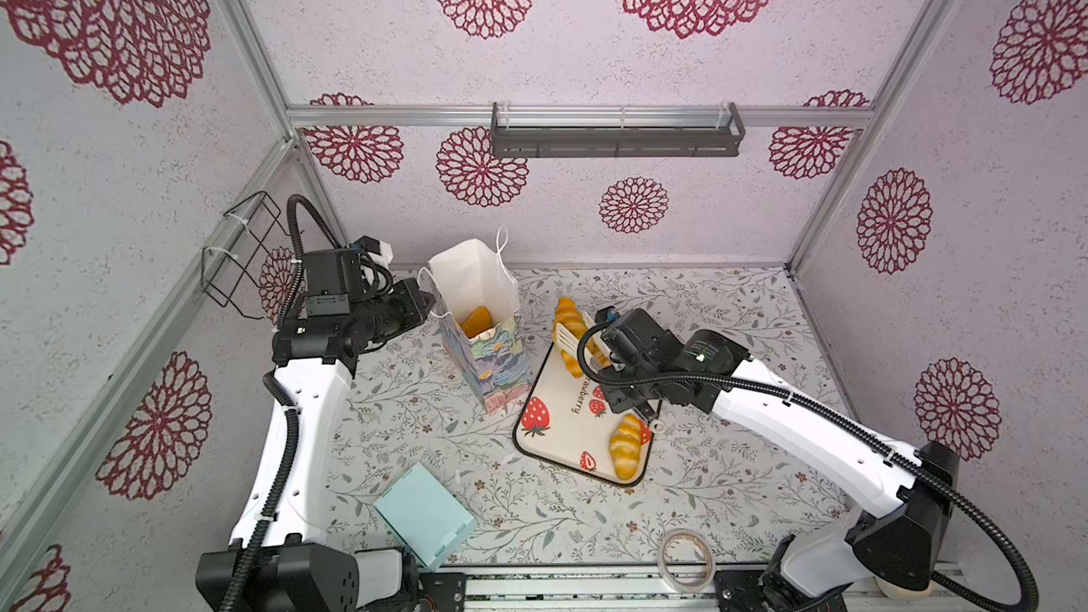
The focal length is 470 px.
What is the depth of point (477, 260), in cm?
95.9
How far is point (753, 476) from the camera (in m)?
0.894
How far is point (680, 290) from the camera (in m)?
1.196
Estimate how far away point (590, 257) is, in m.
1.273
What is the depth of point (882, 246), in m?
0.972
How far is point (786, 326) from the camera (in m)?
1.125
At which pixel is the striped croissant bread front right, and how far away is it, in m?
(625, 441), 0.890 m
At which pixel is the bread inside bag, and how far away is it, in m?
(479, 319), 1.042 m
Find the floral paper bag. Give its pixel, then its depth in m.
(474, 290), 1.021 m
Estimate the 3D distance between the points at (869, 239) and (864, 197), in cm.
9.6
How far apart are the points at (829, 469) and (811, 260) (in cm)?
91.6
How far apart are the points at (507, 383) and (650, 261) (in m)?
0.576
